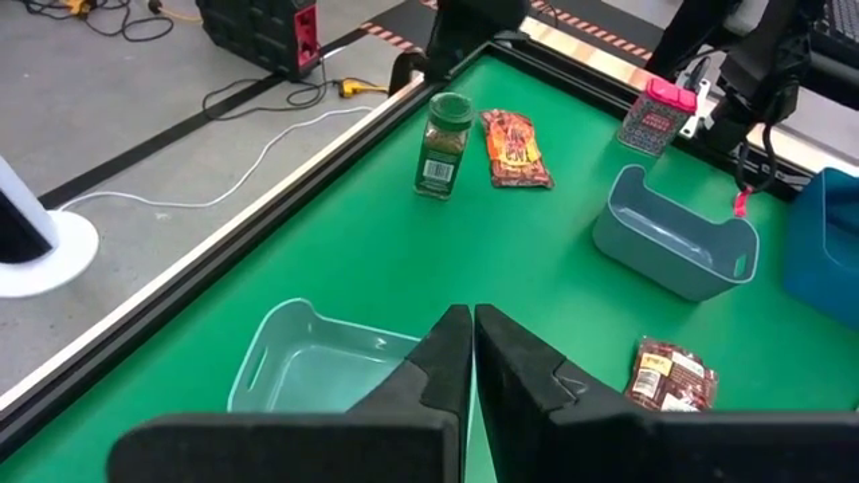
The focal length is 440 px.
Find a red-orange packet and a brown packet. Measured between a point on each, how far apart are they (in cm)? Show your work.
Red-orange packet: at (517, 167), depth ~ 52.9 cm
Brown packet: at (673, 383), depth ~ 38.0 cm
Offset in the image plane ~ 24.3 cm
Depth offset = 52.9 - 38.0 = 14.9 cm
Total distance = sqrt(offset in the image plane**2 + depth offset**2) = sqrt(24.3**2 + 14.9**2) = 28.5 cm
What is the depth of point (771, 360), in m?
0.434
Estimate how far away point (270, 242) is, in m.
0.417
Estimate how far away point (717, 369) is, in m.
0.416
